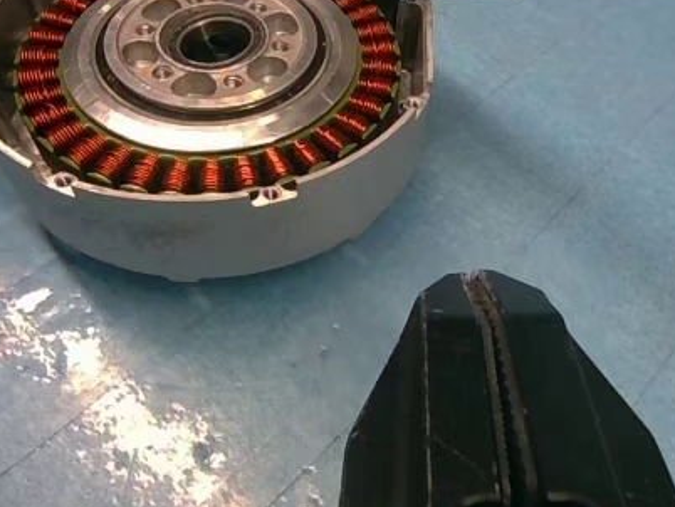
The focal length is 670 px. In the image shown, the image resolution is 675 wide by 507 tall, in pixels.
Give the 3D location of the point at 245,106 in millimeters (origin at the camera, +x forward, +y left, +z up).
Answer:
(134, 18, 30)

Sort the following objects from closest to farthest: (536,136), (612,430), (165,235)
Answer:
1. (612,430)
2. (165,235)
3. (536,136)

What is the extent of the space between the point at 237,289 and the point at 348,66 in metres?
0.054

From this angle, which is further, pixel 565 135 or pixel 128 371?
pixel 565 135

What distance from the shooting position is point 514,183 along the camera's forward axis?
16.1 cm

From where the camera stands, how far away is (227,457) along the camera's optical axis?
0.126m

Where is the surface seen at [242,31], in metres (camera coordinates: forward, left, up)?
(0.149, 0.021, 0.050)

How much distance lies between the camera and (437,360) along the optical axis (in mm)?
73

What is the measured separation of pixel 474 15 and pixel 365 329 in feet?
0.366

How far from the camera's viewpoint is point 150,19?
151 mm

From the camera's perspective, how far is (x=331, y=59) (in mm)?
143

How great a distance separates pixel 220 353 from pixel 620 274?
9.0 centimetres

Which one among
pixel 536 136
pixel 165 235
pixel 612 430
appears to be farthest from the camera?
pixel 536 136

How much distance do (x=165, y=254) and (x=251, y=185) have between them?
2.0 cm

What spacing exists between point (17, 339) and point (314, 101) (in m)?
0.076

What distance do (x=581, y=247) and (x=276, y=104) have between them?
7.7cm

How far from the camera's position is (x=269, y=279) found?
14.6 centimetres

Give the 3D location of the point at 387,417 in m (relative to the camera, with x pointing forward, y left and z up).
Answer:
(0.070, -0.005, -0.017)

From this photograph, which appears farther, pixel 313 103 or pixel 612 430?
pixel 313 103

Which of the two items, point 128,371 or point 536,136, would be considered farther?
point 536,136

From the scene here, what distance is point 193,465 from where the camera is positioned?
0.410 ft

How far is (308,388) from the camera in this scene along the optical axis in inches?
5.22

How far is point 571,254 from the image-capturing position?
0.150 metres
